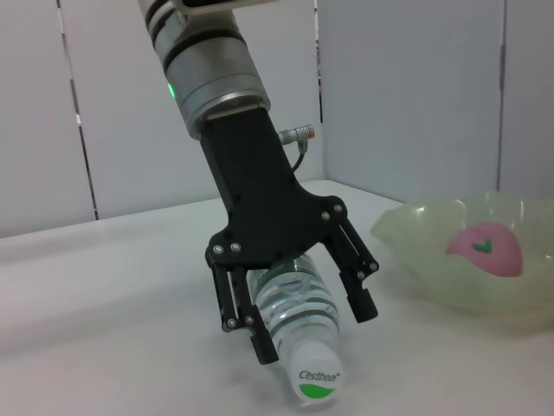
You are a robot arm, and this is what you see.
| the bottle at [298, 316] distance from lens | 34.6 cm |
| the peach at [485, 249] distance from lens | 46.1 cm |
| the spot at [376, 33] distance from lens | 74.2 cm |
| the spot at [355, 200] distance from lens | 79.3 cm |
